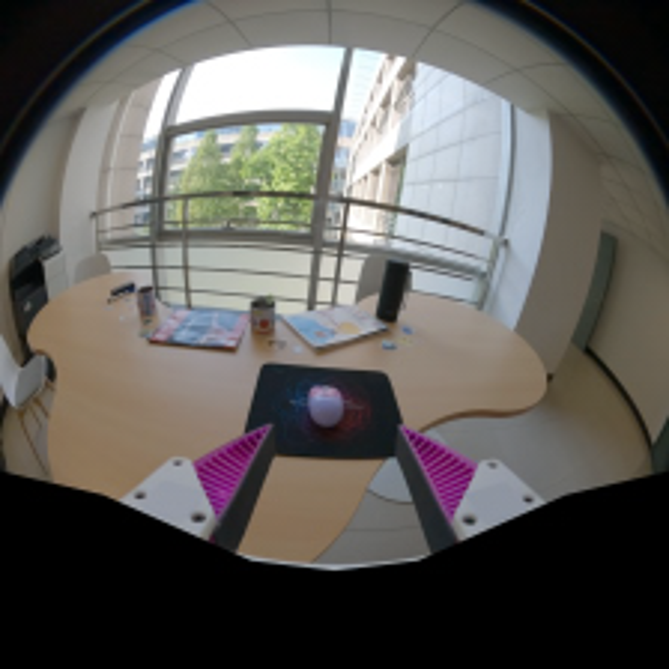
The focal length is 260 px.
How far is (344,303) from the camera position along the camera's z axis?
2133 mm

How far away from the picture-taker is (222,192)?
1676mm

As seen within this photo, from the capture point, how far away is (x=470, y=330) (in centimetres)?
94.7

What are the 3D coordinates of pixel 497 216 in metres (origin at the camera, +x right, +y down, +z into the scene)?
(1.470, -1.061, 1.849)

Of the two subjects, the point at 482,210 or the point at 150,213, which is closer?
the point at 150,213

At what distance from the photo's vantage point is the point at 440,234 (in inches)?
77.40

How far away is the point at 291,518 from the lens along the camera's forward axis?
0.968 feet

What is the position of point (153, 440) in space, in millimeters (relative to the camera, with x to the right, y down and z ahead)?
(-322, 190, 350)

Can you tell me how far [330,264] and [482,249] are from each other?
4.534 ft

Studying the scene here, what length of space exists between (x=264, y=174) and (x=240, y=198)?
267 millimetres

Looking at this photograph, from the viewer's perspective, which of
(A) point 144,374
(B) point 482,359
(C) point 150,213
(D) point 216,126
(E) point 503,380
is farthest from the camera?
(C) point 150,213

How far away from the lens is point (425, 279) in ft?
7.18

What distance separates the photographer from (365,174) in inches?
80.18

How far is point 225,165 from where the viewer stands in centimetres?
163.3

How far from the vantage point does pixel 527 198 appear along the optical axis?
1.45 meters

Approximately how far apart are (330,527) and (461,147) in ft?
11.73

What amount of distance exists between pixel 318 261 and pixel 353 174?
2.625 ft

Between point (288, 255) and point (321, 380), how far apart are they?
1614mm

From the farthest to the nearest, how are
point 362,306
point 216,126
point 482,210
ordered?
point 482,210
point 216,126
point 362,306

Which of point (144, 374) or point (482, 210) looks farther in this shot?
point (482, 210)

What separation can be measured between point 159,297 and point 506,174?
3.48 m

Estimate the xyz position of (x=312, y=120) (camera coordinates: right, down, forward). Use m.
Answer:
(-0.172, -1.595, 1.460)
